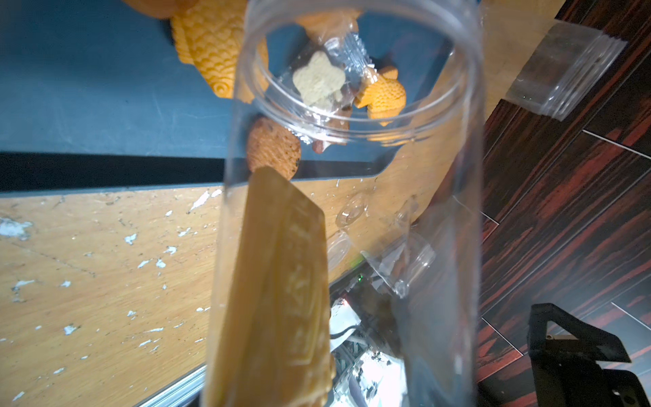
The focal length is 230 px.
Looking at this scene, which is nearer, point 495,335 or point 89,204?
point 89,204

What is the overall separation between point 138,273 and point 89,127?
0.318 ft

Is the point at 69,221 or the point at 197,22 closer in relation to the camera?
the point at 197,22

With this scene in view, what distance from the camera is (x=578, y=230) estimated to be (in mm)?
467

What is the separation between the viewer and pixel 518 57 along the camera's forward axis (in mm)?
215

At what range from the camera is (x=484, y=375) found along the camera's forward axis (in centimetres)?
7.4

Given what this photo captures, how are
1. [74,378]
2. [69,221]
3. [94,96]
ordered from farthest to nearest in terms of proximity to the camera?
[74,378], [69,221], [94,96]

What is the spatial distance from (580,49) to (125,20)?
29.9cm

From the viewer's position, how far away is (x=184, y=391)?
0.067m

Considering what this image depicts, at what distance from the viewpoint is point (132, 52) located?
0.291ft

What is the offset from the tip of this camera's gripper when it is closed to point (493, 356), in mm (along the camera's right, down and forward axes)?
(440, 338, 532)

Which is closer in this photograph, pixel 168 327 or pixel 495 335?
pixel 168 327

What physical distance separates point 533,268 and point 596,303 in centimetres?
11.1

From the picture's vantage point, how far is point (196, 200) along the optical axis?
0.149 meters

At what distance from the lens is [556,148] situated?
1.528 feet

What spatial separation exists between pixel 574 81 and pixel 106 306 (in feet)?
1.249

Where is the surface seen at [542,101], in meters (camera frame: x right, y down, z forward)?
(0.184, -0.087, 0.201)

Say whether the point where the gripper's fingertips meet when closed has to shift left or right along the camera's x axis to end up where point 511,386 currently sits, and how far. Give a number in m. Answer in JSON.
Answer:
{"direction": "right", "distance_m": 0.050}

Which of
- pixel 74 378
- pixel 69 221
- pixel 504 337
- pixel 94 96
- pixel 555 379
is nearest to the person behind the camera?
pixel 94 96

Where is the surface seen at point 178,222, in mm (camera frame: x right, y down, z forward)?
(-102, 10, 149)

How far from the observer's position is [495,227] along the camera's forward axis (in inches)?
22.25

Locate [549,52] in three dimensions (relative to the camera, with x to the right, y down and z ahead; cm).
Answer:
(18.8, -12.6, 19.8)

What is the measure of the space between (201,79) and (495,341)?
81.5 cm

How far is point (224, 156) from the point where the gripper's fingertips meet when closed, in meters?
0.113

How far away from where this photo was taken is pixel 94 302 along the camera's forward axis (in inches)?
5.60

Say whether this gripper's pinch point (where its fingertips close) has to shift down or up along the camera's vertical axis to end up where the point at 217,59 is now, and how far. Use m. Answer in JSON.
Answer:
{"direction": "up", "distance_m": 0.109}

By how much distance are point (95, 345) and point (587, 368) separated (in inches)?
15.51
